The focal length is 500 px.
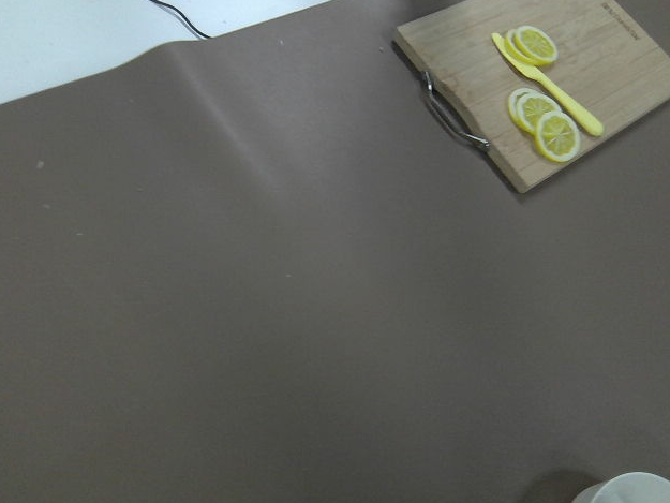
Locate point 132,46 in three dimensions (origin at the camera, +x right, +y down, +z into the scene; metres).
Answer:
(-0.250, -0.253, 0.618)

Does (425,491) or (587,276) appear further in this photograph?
(587,276)

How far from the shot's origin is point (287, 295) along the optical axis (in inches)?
17.30

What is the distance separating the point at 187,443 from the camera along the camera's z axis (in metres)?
0.38

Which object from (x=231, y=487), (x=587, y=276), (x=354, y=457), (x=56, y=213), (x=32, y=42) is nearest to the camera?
(x=231, y=487)

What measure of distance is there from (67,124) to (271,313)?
0.847ft

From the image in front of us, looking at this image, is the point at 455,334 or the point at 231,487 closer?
the point at 231,487

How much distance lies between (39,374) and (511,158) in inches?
18.85

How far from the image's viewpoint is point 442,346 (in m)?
0.45

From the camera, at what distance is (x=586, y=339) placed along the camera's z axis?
19.00 inches

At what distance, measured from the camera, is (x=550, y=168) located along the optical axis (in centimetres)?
53.5

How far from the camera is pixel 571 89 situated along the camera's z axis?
58.9 cm

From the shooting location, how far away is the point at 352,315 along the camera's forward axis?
444 mm

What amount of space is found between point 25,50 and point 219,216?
347 mm

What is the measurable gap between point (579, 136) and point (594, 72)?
11.3cm

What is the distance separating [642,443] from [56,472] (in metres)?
0.49

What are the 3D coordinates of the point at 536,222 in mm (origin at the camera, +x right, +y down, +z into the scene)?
(212, -30, 525)

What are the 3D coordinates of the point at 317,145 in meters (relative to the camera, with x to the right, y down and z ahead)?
(-0.017, -0.108, 0.507)

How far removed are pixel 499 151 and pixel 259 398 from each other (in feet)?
1.15

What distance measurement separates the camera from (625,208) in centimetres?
55.7

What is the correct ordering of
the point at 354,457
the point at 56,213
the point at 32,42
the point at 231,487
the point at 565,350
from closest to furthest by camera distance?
the point at 231,487 < the point at 354,457 < the point at 56,213 < the point at 565,350 < the point at 32,42

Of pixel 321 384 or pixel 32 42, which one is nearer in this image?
pixel 321 384

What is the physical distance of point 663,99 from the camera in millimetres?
620
